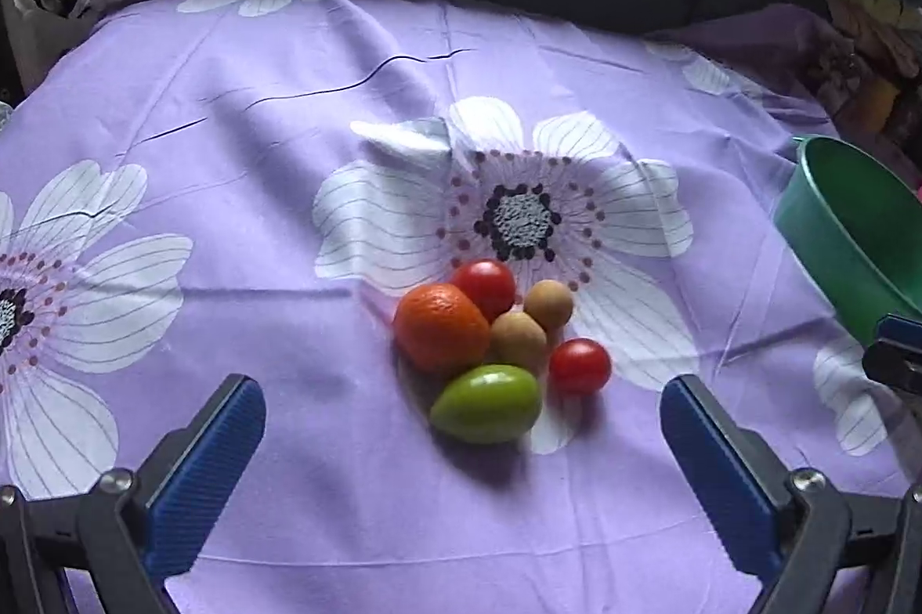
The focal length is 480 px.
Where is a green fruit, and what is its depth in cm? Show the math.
Location: (486, 404)
Opposite edges: (433, 404), (540, 404)
Apparent span = 540 − 433 = 107 px
Physical span ≈ 4.2 cm
Distance from the camera = focal length × physical span / apparent span = 480 × 4.2 / 107 = 18.8 cm
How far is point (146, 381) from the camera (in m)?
0.17
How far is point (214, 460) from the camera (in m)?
0.08
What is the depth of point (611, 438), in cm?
20.2
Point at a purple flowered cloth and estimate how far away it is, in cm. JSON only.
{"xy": [225, 186], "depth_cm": 25.7}
